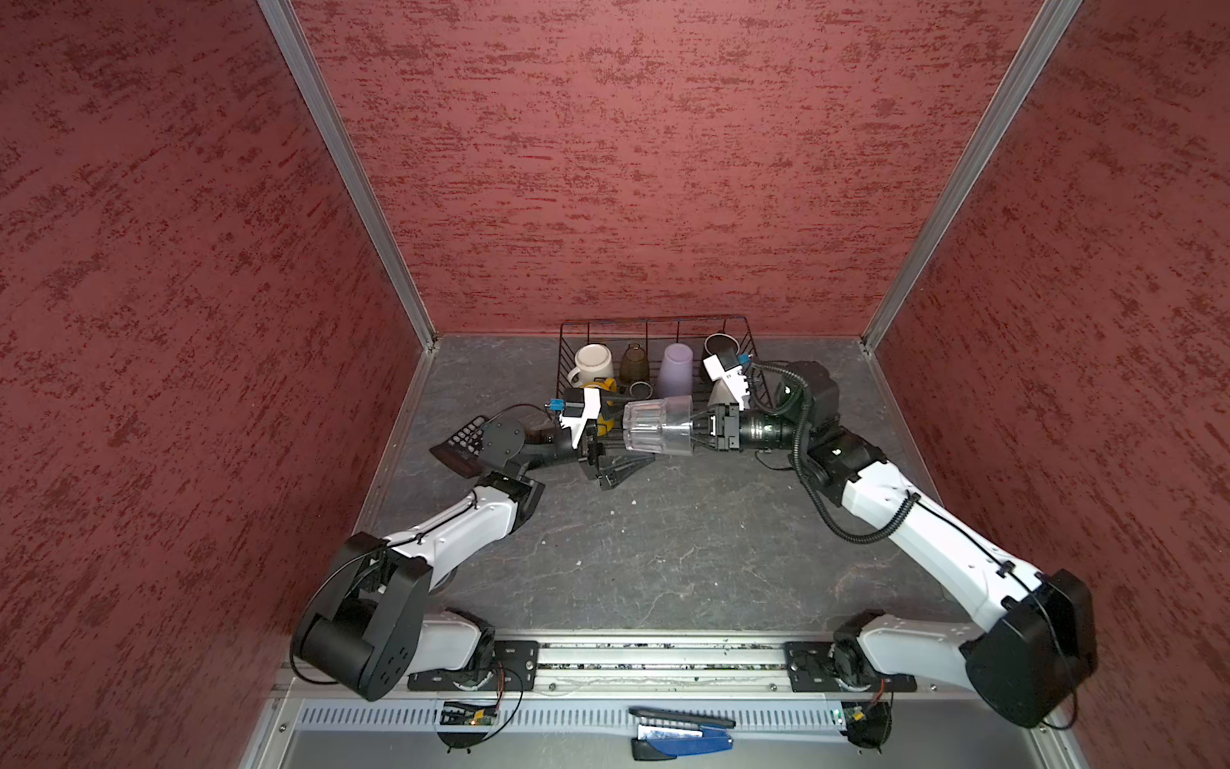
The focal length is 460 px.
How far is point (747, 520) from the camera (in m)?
0.923
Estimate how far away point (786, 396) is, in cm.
59.4
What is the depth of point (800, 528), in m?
0.912
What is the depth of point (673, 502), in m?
0.944
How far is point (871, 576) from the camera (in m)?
0.858
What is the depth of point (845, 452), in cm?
57.2
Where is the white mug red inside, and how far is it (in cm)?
(592, 362), 104.6 cm
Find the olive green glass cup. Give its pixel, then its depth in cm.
(634, 363), 105.4 cm
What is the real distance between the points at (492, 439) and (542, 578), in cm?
37.7
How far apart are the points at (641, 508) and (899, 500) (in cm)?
52.1
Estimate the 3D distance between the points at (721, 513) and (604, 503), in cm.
23.5
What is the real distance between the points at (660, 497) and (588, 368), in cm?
32.0
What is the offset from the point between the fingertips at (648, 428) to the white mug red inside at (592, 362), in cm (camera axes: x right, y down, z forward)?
-11.1, -11.1, 37.2
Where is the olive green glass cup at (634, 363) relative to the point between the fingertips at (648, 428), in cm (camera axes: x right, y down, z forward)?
-1.7, -10.9, 38.0
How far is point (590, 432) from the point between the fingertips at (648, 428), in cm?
8.5
